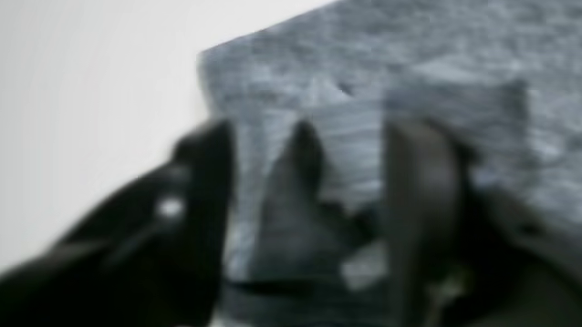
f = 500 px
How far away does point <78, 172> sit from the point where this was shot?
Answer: 26.6 cm.
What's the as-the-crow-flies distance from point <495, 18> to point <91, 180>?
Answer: 20.4 cm.
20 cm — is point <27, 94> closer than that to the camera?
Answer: No.
